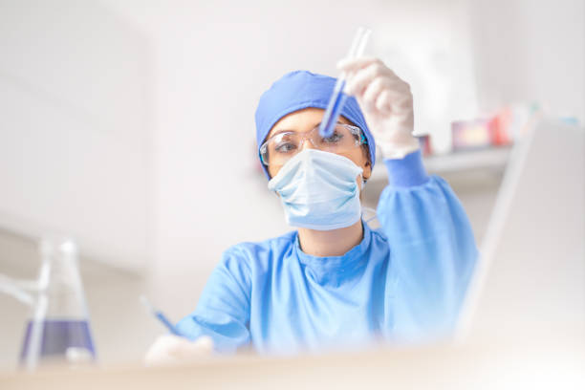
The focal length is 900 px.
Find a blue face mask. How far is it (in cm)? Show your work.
Position in the image: (318, 190)
Endpoints: (276, 175), (360, 205)
Size in pixels = √((360 - 276)² + (205 - 175)²) = 89 px
True size ≈ 12.4 cm
Distance from the camera = focal length × true size / size in pixels = 900 × 12.4 / 89 = 125.4 cm
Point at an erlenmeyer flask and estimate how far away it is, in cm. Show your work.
Position in the image: (58, 311)
Endpoints: (55, 361), (61, 240)
Size in pixels = √((61 - 55)² + (361 - 240)²) = 121 px
True size ≈ 15.0 cm
Distance from the camera = focal length × true size / size in pixels = 900 × 15.0 / 121 = 111.6 cm
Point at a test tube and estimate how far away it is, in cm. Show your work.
Position in the image: (340, 85)
Endpoints: (322, 136), (364, 28)
Size in pixels = √((364 - 322)² + (136 - 28)²) = 116 px
True size ≈ 15.3 cm
Distance from the camera = focal length × true size / size in pixels = 900 × 15.3 / 116 = 118.7 cm
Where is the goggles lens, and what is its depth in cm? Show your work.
Position in the image: (296, 140)
Endpoints: (260, 151), (362, 135)
Size in pixels = √((362 - 260)² + (151 - 135)²) = 103 px
True size ≈ 14.4 cm
Distance from the camera = focal length × true size / size in pixels = 900 × 14.4 / 103 = 125.8 cm
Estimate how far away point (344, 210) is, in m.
1.254
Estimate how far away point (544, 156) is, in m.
0.873
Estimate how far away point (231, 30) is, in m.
1.571
